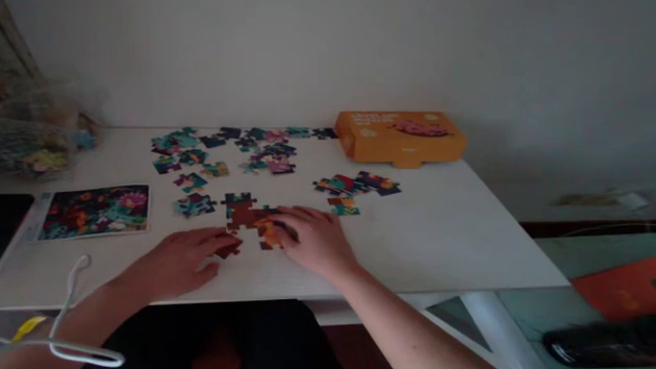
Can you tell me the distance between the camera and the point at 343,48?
80.7 centimetres

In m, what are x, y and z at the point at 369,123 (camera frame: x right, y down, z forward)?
(0.078, -0.165, 0.687)

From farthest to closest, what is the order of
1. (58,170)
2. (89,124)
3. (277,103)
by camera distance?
(277,103)
(89,124)
(58,170)

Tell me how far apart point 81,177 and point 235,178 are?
0.274m

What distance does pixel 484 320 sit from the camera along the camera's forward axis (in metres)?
0.815

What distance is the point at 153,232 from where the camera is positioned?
0.449 metres

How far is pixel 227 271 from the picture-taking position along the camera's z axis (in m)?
0.426

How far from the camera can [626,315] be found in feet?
2.724

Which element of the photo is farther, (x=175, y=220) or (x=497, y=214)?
(x=497, y=214)

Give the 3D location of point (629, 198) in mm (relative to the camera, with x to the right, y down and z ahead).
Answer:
(1039, 54, 1440)

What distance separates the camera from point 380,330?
382 mm

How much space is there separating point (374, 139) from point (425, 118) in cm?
16.6

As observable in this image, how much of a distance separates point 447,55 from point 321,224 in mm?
797

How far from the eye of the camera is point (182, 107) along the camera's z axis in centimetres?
63.8

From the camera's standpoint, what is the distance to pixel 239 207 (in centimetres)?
52.6

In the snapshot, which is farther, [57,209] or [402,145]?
[402,145]

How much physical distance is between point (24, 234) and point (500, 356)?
915 millimetres

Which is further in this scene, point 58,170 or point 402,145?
point 402,145

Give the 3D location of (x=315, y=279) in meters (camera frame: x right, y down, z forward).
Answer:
(-0.021, 0.172, 0.464)

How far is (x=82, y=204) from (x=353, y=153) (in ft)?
1.637

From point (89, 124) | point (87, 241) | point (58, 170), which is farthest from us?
point (89, 124)

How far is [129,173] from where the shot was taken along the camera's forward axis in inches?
20.61

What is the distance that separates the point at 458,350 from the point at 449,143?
1.635 feet
